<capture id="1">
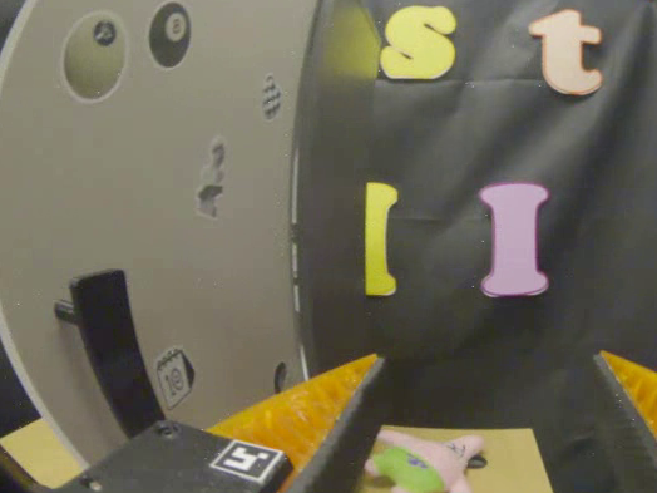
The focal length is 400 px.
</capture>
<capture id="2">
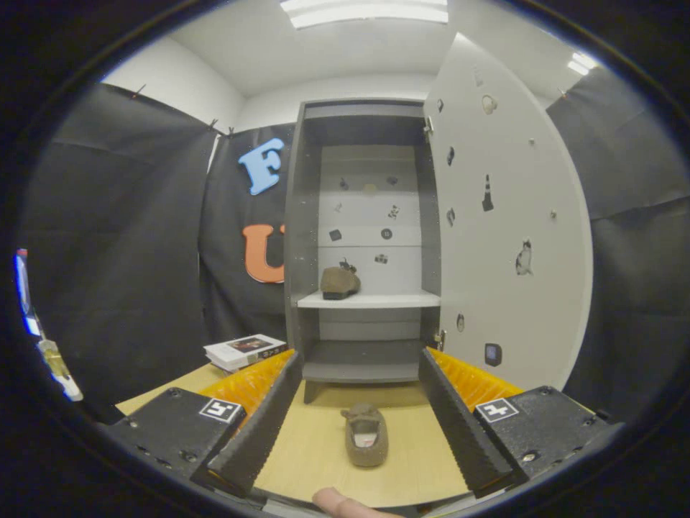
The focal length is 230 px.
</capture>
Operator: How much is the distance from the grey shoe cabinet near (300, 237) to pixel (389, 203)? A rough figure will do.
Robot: Roughly 15 inches
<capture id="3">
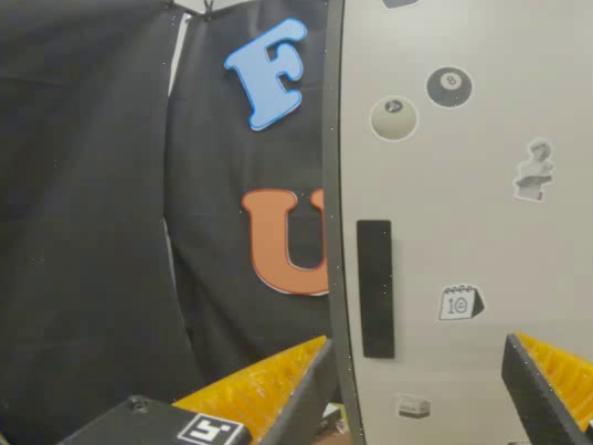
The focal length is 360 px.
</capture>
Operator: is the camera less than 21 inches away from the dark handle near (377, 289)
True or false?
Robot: True
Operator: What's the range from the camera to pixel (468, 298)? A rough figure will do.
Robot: Roughly 11 inches
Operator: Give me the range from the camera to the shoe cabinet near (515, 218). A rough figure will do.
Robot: Roughly 10 inches
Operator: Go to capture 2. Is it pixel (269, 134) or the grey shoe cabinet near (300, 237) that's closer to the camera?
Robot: The grey shoe cabinet near (300, 237)
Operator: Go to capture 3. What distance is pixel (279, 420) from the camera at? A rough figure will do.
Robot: Roughly 4 inches
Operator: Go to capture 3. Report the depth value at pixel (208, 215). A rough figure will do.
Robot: Roughly 45 inches
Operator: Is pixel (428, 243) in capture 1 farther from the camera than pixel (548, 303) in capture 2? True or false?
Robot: True
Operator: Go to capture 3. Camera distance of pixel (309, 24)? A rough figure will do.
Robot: Roughly 38 inches
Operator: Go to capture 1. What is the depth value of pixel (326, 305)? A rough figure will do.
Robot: Roughly 22 inches
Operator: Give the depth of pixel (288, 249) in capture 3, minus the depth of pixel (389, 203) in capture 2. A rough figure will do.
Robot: 10 inches
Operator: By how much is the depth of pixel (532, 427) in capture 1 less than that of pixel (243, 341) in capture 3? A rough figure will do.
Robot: 10 inches
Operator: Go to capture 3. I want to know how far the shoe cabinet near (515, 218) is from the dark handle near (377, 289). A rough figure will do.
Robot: Roughly 6 inches
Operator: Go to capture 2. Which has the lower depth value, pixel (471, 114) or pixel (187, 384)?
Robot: Pixel (471, 114)
